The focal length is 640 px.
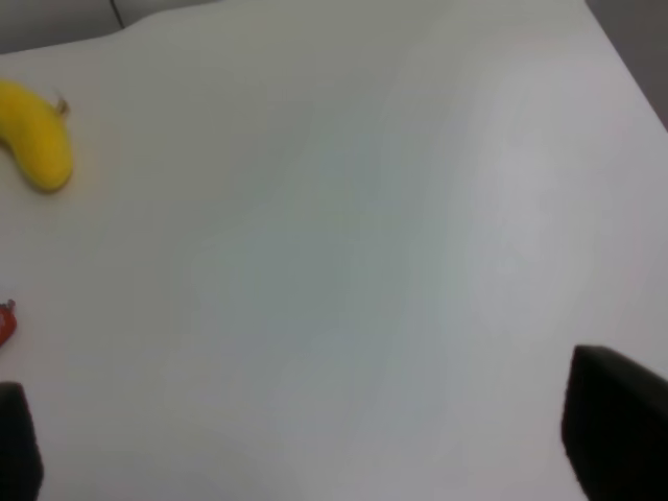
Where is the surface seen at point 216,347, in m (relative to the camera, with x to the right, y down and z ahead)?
(-0.080, 0.053, 0.412)

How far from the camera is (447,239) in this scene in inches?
17.49

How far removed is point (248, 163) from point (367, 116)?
103 mm

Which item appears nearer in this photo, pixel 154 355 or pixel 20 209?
pixel 154 355

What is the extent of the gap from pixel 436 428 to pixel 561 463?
0.228 feet

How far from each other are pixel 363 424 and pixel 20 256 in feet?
0.91

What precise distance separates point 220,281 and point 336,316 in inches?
3.36

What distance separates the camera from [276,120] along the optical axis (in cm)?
51.9

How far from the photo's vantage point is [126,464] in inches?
14.77

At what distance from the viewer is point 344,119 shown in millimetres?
514

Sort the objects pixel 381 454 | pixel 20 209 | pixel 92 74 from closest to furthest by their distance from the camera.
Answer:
pixel 381 454
pixel 20 209
pixel 92 74

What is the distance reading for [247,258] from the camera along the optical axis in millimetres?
447

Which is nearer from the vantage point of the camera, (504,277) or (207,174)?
(504,277)

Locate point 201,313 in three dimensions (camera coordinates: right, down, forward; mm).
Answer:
(-92, 33, 426)

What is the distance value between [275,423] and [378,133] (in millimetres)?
241

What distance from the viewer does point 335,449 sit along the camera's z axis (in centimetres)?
37.1

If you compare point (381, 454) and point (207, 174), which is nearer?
point (381, 454)

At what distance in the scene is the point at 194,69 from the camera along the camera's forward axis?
0.56 m

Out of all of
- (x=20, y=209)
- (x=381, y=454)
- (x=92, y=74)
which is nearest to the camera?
(x=381, y=454)

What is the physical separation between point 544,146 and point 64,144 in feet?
1.19

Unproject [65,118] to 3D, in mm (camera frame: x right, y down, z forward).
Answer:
(-228, -120, 536)

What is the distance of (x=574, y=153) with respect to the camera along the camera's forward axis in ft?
1.56

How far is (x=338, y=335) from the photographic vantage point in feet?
1.35
